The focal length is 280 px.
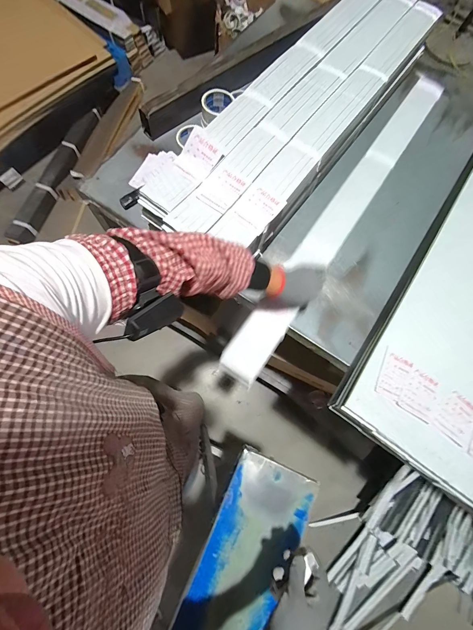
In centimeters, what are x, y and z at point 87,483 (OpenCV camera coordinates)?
(-12.0, 13.6, 22.3)

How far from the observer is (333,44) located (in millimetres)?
710

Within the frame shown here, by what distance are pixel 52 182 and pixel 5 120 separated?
320 mm

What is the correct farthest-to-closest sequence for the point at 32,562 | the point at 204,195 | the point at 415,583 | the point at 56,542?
the point at 415,583 > the point at 204,195 > the point at 56,542 > the point at 32,562

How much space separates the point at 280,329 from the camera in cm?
58.9

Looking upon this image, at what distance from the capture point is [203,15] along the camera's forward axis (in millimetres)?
1697

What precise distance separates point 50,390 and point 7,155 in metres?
1.788

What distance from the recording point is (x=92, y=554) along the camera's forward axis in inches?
8.72

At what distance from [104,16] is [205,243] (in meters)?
2.297

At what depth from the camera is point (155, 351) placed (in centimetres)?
137.3

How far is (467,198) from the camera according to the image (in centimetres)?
74.8

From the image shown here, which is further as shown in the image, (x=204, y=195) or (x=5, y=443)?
(x=204, y=195)

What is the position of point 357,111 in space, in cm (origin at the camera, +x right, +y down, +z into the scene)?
(28.6, -48.2, 65.6)

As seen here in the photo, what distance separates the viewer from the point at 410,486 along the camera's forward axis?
1.240 meters

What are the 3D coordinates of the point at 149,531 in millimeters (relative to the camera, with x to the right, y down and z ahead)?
(-94, 234, 300)

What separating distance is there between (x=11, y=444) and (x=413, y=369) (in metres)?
0.661

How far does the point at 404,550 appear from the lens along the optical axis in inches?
47.60

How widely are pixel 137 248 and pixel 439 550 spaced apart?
174.5 cm

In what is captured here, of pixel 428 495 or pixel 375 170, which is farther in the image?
pixel 428 495

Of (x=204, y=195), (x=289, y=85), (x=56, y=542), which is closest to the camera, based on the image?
(x=56, y=542)

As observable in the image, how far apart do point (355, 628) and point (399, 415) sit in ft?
4.337

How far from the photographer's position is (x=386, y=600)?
1.208 m

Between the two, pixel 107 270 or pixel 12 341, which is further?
pixel 107 270
